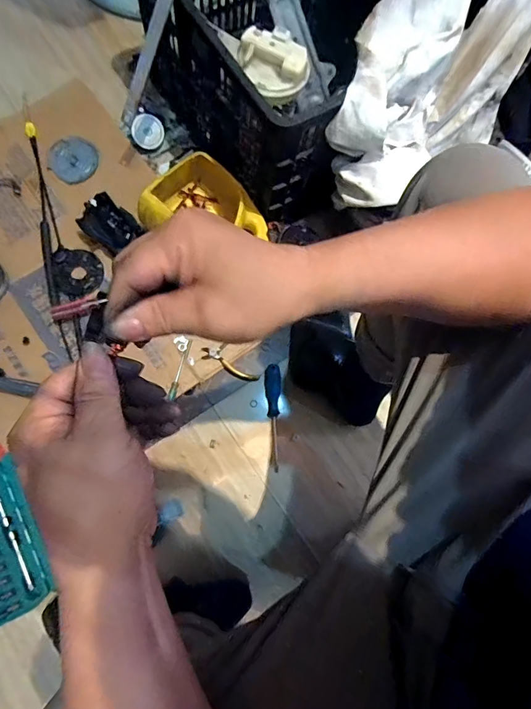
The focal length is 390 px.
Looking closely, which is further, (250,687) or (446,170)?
(446,170)

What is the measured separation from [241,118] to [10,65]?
633 mm

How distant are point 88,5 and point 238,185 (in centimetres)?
63.2

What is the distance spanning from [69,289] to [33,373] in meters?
0.169

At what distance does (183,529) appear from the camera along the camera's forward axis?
66.5 cm

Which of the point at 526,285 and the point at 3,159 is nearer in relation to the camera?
the point at 526,285

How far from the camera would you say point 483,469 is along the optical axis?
0.360 m

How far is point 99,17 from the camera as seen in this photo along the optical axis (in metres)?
0.962

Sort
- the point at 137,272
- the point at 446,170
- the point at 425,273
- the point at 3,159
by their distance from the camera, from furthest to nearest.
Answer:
the point at 3,159 > the point at 446,170 > the point at 425,273 > the point at 137,272

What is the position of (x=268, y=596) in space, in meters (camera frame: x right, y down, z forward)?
(0.006, 0.414, 0.638)

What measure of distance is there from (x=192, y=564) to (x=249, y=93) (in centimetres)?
74.7

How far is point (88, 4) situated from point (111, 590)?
126.9 cm

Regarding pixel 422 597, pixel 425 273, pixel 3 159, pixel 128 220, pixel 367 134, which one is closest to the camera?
pixel 425 273

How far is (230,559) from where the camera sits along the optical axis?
66.3 centimetres

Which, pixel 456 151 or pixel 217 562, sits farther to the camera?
pixel 217 562

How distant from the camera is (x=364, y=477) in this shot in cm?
72.2

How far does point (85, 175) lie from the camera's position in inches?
33.03

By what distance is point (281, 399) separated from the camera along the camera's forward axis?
29.52 inches

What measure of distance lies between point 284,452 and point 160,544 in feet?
0.879

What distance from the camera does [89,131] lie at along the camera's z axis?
83.8cm

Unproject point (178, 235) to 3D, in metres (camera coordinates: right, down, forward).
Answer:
(-0.045, -0.060, 0.208)

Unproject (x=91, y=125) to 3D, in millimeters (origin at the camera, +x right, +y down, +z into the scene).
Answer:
(-358, -464, 838)

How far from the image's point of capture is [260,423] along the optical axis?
740 mm
